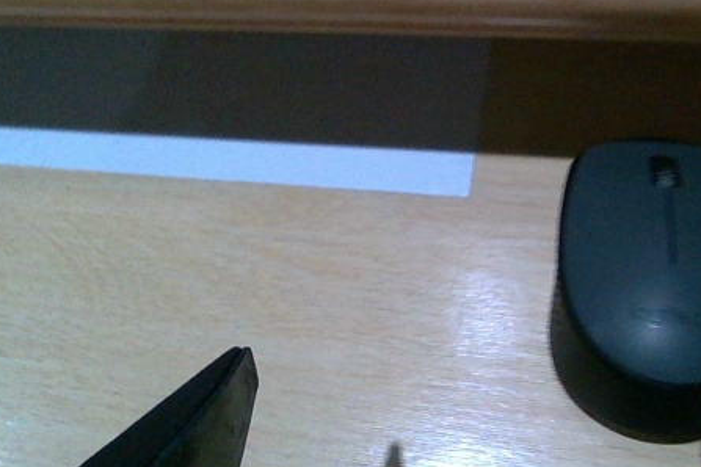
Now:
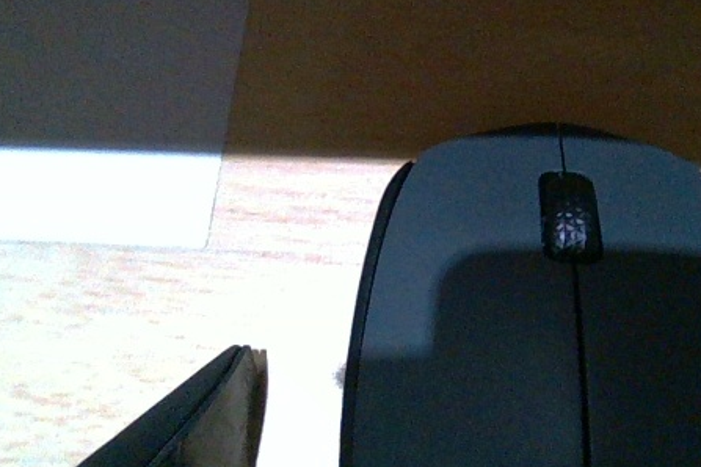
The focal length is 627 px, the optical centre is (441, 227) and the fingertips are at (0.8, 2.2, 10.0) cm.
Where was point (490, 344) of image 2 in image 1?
[627, 220]
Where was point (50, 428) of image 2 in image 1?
[393, 277]
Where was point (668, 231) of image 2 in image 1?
out of view
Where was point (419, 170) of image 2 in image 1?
[587, 154]
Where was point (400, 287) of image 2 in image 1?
[582, 199]
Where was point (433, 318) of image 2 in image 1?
[599, 212]
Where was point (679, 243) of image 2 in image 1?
out of view
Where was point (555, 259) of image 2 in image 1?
[659, 188]
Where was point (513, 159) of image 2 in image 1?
[636, 150]
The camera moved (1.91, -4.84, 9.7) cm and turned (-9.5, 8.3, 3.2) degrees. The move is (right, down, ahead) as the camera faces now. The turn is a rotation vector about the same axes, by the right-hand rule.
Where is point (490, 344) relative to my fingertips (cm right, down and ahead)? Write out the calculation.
Same point in image 1: (627, 220)
Lens distortion: small
With the camera's turn undone = (627, 220) rotated by (9.5, -8.3, -3.2) degrees = (530, 109)
Disparity in y = 109 - 344 = -235 px
Pixels from centre = 109 - 227 = -118 px
Depth = (focal length * move down - pixels from centre * move ahead) / disparity = (627 * (-4.84) - (-118) * 9.7) / (-235) = (-3034.68 - (-1144.6)) / (-235) = -1890.08 / (-235) = 8.0 cm
Right of the camera = (x - centre x) * depth / focal length = (490 - 441) * 8.0 / 627 = 0.6 cm
Down from the camera = (y - centre y) * depth / focal length = (344 - 227) * 8.0 / 627 = 1.5 cm
From the fingertips = (right, down, depth) - fingertips = (0.6, 1.5, 8.0) - (0.8, 2.2, 10.0) = (-0.2, -0.7, -2.0) cm
Would closing now pinch that exact spot? maybe
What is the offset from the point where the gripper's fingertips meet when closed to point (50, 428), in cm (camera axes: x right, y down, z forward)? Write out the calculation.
Same point in image 1: (393, 277)
Lens distortion: small
With the camera's turn undone = (393, 277) rotated by (9.5, -8.3, -3.2) degrees = (300, 178)
Disparity in x = 300 - 50 = 250 px
Pixels from centre = 300 - 441 = -141 px
Depth = (focal length * move right - pixels from centre * move ahead) / disparity = (627 * 1.91 - (-141) * 9.7) / 250 = (1197.57 - (-1367.7)) / 250 = 2565.27 / 250 = 10.3 cm
Right of the camera = (x - centre x) * depth / focal length = (50 - 441) * 10.3 / 627 = -6.4 cm
Down from the camera = (y - centre y) * depth / focal length = (428 - 227) * 10.3 / 627 = 3.3 cm
From the fingertips = (right, down, depth) - fingertips = (-6.4, 3.3, 10.3) - (0.8, 2.2, 10.0) = (-7.2, 1.1, 0.3) cm
Would closing now pinch that exact spot? no
